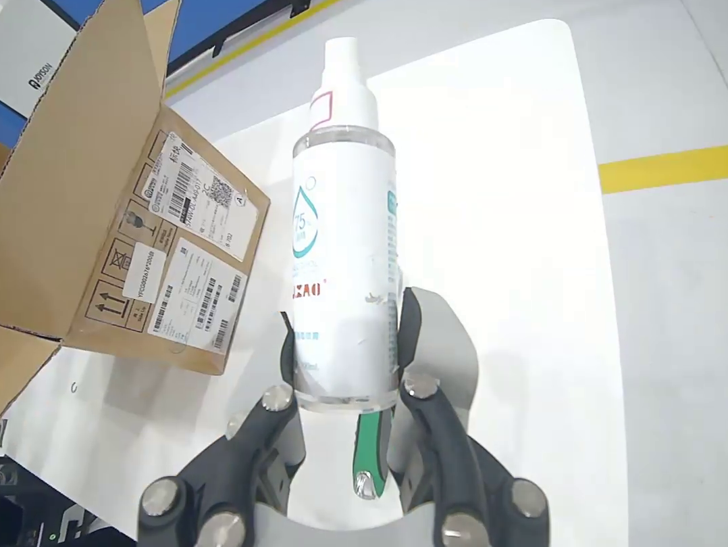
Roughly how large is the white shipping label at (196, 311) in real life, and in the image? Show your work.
True size ≈ 9.5 cm
Endpoints: (186, 344), (213, 256)
Apparent size = √((213 - 186)² + (344 - 256)²) = 92 px
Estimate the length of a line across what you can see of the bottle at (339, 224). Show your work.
True size ≈ 3.5 cm
Endpoints: (293, 224), (396, 224)
Apparent size = 396 - 293 = 103 px
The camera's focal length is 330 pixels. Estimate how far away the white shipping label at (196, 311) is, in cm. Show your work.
Depth = focal length × true size / apparent size = 330 × 9.5 / 92 = 34.1 cm
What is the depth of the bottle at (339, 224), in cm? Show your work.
Depth = focal length × true size / apparent size = 330 × 3.5 / 103 = 11.2 cm
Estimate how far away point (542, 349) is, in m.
0.239
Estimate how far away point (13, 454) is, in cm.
55.8
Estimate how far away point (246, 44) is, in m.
2.129
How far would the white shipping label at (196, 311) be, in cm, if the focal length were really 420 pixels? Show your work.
Depth = focal length × true size / apparent size = 420 × 9.5 / 92 = 43.4 cm
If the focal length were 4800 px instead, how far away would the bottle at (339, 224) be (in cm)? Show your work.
Depth = focal length × true size / apparent size = 4800 × 3.5 / 103 = 163.1 cm
